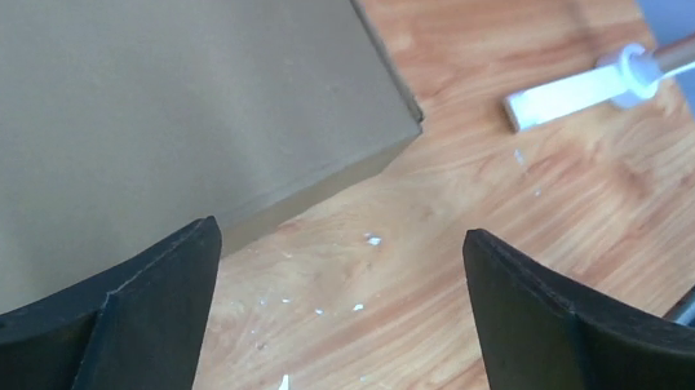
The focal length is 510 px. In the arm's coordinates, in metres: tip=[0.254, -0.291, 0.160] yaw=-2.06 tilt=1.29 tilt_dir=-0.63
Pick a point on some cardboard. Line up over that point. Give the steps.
Cardboard: at (151, 52)
Where the gripper would land: (255, 277)
Gap right in the image ≈ -0.060 m
Gap up in the image ≈ 0.093 m
Image right, in the arm's axes = (cos(yaw), sin(yaw)) = (cos(-2.06), sin(-2.06)) = (-0.470, -0.883)
Image up, in the arm's axes = (-sin(yaw), cos(yaw)) = (0.883, -0.470)
Move = gap right · image right + gap up · image up = -0.060 · (-0.470, -0.883) + 0.093 · (0.883, -0.470) = (0.110, 0.009) m
New position = tip + move = (0.254, -0.291) + (0.110, 0.009) = (0.364, -0.282) m
Distance to move = √(0.110² + 0.009²) = 0.110 m
Lined up to begin with (within 0.02 m)? 0.110 ≥ 0.02, so no
